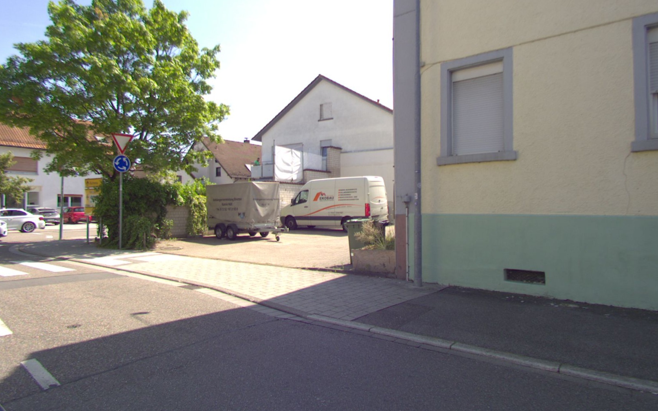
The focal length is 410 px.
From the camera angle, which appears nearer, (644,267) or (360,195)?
(644,267)

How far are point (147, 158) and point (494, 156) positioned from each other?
12.3 meters

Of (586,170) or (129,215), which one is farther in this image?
(129,215)

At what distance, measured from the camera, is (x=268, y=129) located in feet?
102

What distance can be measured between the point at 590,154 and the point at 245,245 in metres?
11.8

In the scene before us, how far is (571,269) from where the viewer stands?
6.18 metres

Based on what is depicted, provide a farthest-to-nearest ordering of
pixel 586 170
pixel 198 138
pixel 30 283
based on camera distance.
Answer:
1. pixel 198 138
2. pixel 30 283
3. pixel 586 170

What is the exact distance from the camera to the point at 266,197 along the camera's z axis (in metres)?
16.6

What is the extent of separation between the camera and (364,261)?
8653mm

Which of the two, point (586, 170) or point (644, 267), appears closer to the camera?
point (644, 267)

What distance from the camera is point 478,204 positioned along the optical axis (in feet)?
23.2

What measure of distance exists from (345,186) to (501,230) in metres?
12.9

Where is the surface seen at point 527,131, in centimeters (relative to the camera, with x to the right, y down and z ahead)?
(309, -113, 658)

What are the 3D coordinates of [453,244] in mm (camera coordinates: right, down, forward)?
(2156, 659, 7264)

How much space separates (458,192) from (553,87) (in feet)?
6.91

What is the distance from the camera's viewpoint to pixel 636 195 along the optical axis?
580cm

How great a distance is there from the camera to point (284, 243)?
15.8 meters

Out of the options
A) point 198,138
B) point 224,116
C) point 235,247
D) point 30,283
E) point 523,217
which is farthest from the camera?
point 224,116

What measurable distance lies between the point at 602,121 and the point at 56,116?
1454 centimetres

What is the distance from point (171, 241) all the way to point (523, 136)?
14.2 metres

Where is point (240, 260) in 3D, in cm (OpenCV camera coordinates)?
(-249, 151, 1133)

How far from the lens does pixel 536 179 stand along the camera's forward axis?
6539mm

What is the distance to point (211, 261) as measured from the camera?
36.7 feet
